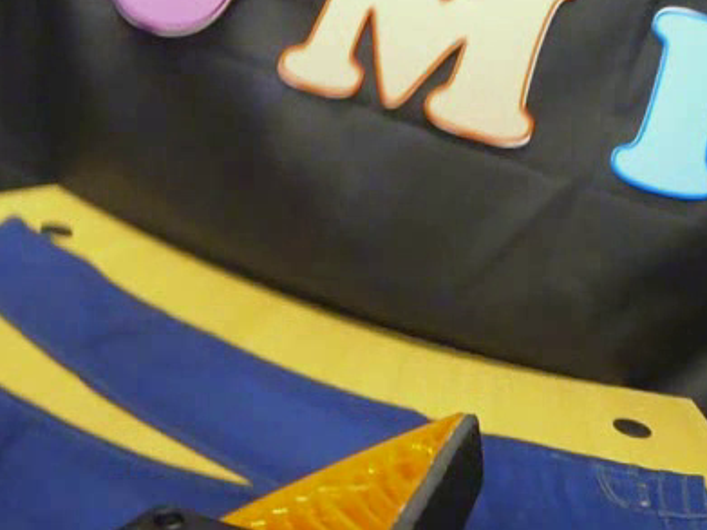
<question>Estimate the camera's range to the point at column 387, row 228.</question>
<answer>approximately 77.5 cm</answer>
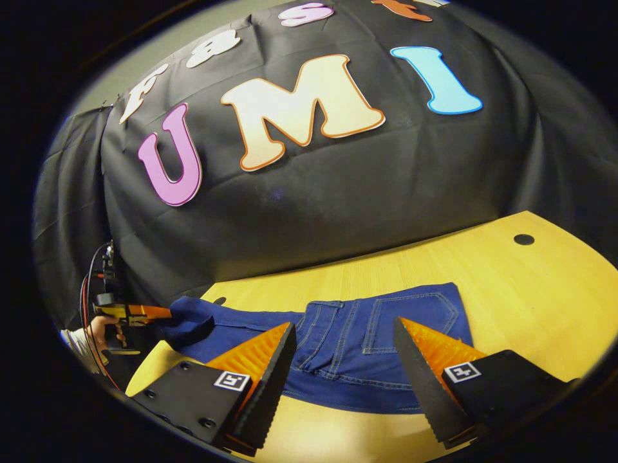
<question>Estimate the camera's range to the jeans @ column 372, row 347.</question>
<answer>approximately 21.3 cm</answer>
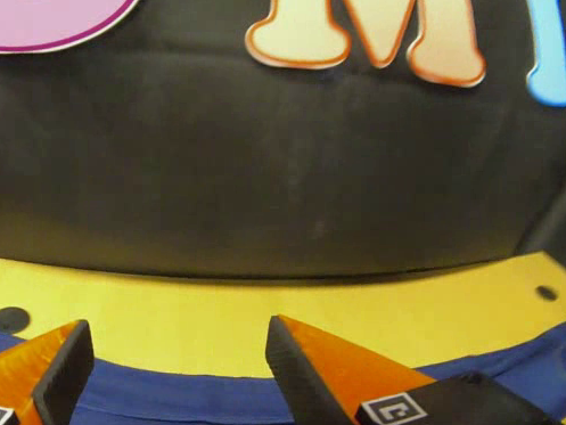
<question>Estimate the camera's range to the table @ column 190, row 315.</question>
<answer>approximately 42.0 cm</answer>
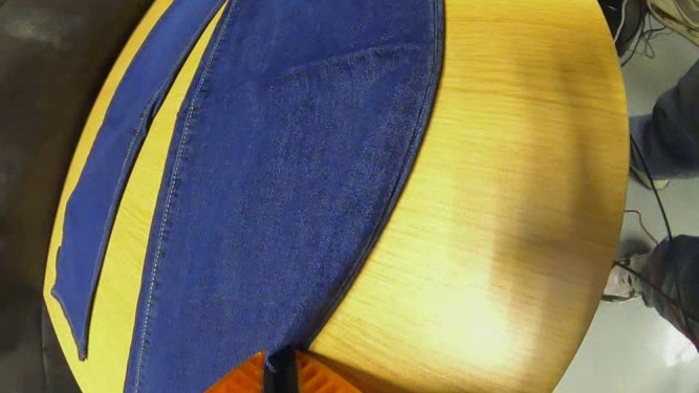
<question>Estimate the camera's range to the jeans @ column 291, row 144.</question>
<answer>approximately 15.9 cm</answer>
